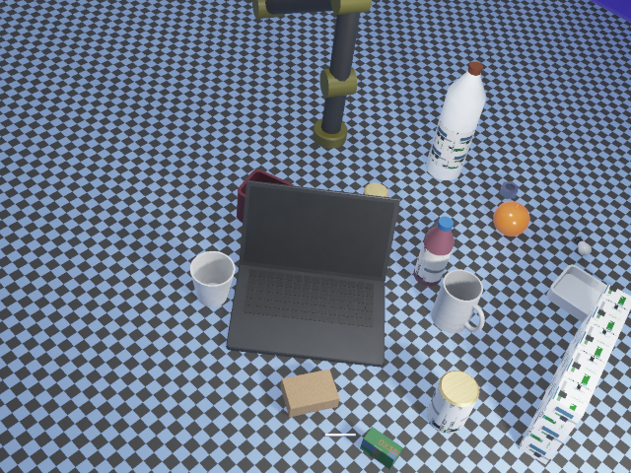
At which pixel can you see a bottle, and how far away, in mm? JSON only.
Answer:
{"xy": [456, 124], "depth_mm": 1773}

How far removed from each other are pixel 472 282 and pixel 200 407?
0.593 metres

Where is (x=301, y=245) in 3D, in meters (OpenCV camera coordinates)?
(-0.030, 0.020, 1.628)

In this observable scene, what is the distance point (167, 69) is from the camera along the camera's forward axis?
6.785 ft

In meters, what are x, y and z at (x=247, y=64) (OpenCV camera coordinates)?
(-0.183, -0.467, 2.119)

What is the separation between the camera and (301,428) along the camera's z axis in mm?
1433

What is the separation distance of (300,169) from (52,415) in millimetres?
804

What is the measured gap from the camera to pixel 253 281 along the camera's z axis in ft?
5.331

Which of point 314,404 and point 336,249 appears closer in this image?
point 314,404

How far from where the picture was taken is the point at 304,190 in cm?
157.4

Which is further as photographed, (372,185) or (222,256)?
(372,185)

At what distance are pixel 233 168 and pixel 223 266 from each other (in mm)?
346

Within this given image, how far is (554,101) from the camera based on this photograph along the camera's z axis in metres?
2.157

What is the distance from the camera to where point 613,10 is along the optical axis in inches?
98.06

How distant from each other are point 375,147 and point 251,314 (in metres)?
0.609

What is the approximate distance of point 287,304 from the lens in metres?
1.595

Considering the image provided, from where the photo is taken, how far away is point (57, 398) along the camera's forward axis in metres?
1.419
